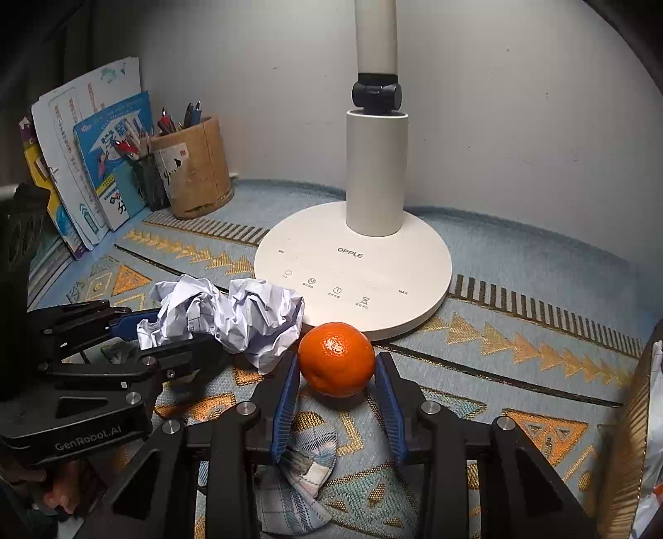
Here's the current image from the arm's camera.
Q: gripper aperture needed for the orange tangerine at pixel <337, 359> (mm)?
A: Around 36 mm.
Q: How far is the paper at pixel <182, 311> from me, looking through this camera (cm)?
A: Around 12.5 cm.
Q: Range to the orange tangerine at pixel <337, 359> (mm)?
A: Around 108 mm.
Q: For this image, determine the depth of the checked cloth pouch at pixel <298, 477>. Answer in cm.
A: Around 9.5 cm.
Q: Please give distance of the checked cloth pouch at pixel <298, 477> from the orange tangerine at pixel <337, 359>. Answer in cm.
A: Around 6.0 cm.
